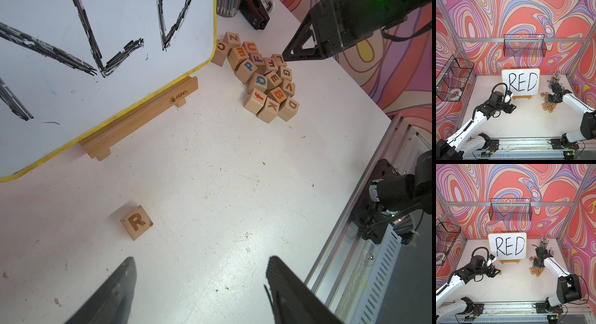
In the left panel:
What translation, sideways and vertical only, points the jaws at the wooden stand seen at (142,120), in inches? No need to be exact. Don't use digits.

left three inches and up one inch

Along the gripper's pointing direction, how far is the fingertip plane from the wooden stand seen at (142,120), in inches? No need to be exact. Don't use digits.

eight inches

